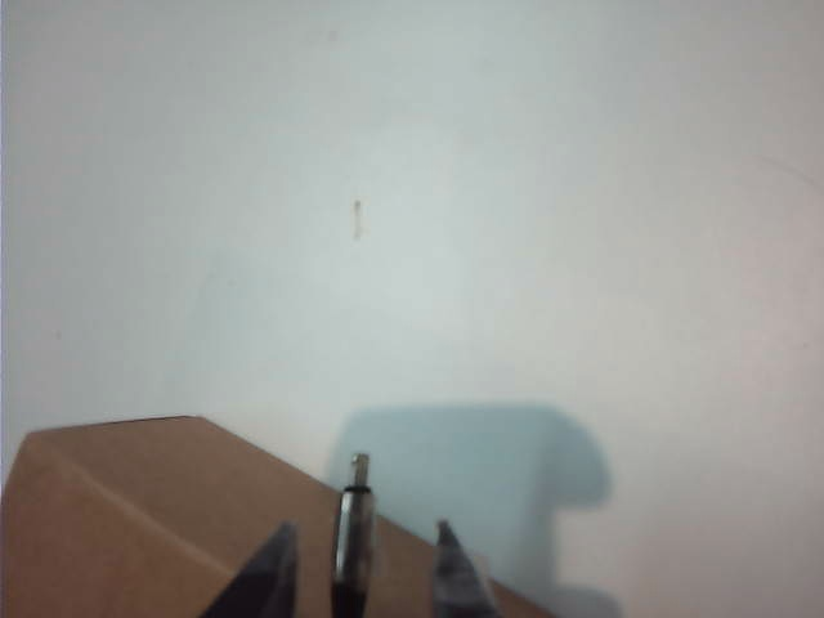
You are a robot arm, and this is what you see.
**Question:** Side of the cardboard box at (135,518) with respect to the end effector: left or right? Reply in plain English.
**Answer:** In the photo, the cardboard box at (135,518) is found to the left of the gripper.

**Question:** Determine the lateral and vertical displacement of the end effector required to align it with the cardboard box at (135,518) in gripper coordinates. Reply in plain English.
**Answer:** The in-plane displacement from the gripper axis to the cardboard box at (135,518) amounts to 58 mm to the left and 30 mm down.

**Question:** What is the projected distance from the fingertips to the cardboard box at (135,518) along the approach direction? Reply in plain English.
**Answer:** The remaining forward travel before the fingers are even with the cardboard box at (135,518) is 31 mm.

